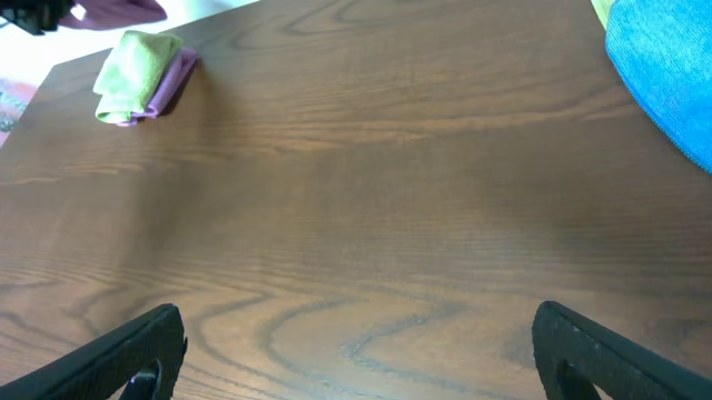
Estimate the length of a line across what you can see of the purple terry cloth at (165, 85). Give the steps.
Real span ≈ 16.9 cm
Edges: (133, 124), (195, 51)
Apparent span = sqrt((195 - 133)^2 + (124 - 51)^2) = 96 px
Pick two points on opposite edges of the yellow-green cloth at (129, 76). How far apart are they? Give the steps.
Real span ≈ 17.0 cm
Edges: (104, 121), (154, 34)
Apparent span = sqrt((154 - 104)^2 + (121 - 34)^2) = 100 px
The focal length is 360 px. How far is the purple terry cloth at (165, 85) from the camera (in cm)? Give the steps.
Distance = focal length * real span / apparent span = 360 * 16.9 / 96 = 63.4 cm
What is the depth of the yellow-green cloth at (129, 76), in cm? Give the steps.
Distance = focal length * real span / apparent span = 360 * 17.0 / 100 = 61.2 cm
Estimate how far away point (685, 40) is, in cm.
32.4
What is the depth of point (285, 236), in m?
0.408
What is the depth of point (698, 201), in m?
0.277
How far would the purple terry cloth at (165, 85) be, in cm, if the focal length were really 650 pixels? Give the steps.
Distance = focal length * real span / apparent span = 650 * 16.9 / 96 = 114.4 cm
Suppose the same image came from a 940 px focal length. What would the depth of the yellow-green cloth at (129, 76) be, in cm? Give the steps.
Distance = focal length * real span / apparent span = 940 * 17.0 / 100 = 159.8 cm
